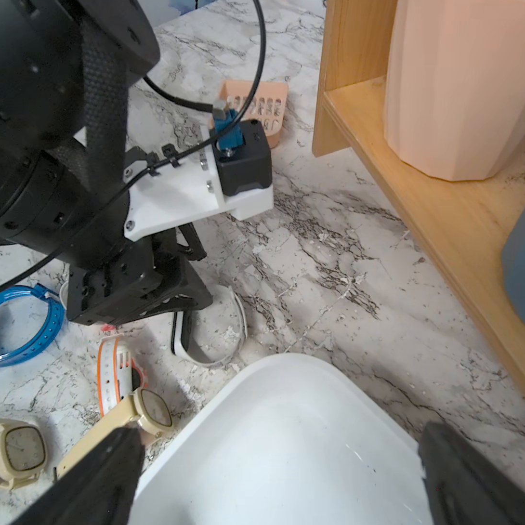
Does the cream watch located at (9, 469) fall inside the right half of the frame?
no
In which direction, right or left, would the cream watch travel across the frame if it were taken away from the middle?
left
